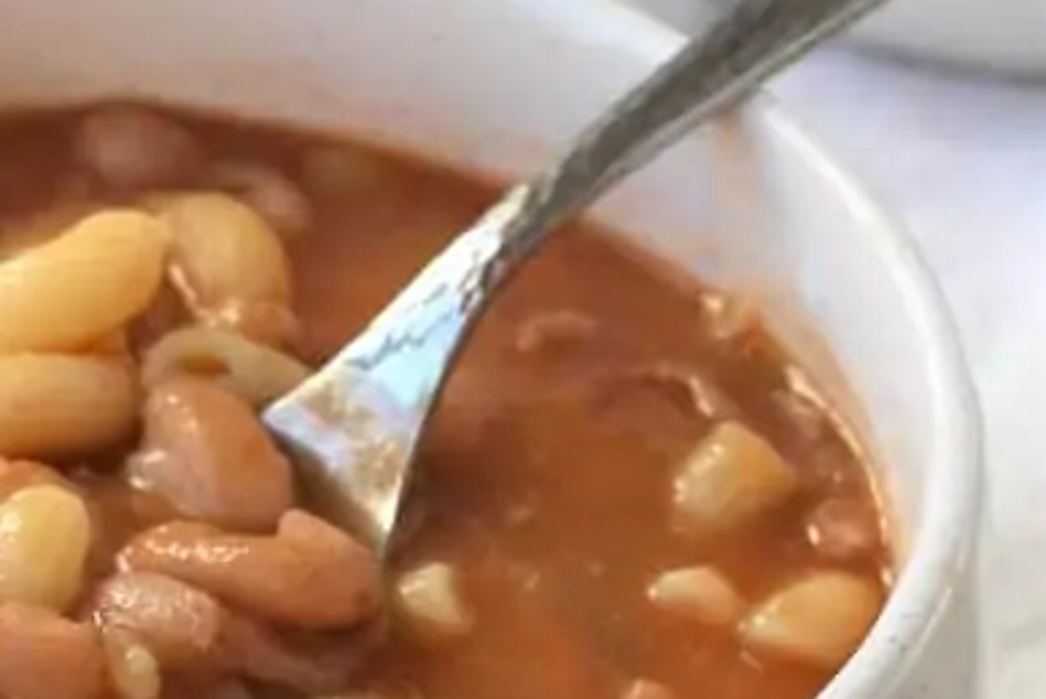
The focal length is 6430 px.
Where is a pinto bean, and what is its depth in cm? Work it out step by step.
Position in the image: (268, 570)
Opposite edges: (122, 546), (378, 586)
Size in the image = sqrt((378 - 122)^2 + (586 - 546)^2) = 259 px
Physical size ≈ 2.0 cm
Distance from the camera = focal length * physical size / size in the image = 6430 * 2.0 / 259 = 49.7 cm
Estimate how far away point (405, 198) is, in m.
0.548
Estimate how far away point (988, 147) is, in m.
0.613
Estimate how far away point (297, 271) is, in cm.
54.1
